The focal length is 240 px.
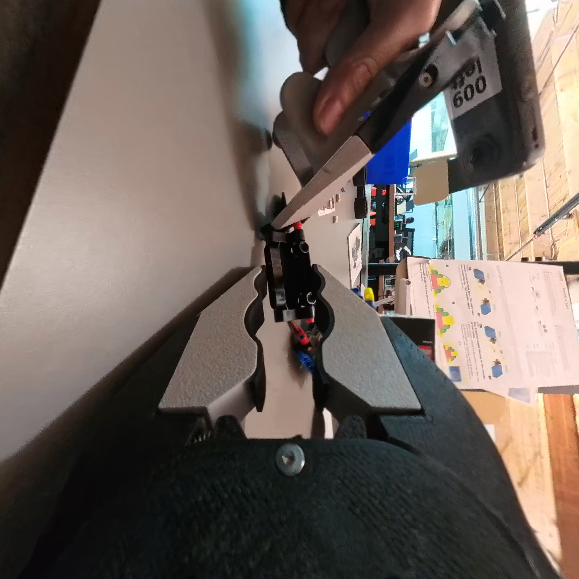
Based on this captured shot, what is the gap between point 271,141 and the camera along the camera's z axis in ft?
0.554

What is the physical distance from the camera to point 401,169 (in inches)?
21.60

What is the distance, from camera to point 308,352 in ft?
0.655

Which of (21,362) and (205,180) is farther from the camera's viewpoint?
(205,180)

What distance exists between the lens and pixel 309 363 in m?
0.205

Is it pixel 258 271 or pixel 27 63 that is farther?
pixel 258 271

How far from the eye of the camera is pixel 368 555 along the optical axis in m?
0.038

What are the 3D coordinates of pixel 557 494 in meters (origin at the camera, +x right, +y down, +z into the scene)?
(4.170, 3.197, 3.784)

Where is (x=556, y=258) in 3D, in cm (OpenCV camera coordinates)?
(475.5, -55.6, 432.5)

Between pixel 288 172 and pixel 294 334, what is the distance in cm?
13.4

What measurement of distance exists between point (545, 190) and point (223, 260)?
7.054 meters

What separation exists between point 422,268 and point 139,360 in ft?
1.926

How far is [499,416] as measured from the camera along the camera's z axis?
493 millimetres

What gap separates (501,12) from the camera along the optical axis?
0.120 m

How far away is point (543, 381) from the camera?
0.526 meters

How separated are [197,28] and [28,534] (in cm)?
17.9

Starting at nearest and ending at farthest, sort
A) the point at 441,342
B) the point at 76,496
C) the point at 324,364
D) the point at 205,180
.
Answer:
the point at 76,496
the point at 324,364
the point at 205,180
the point at 441,342
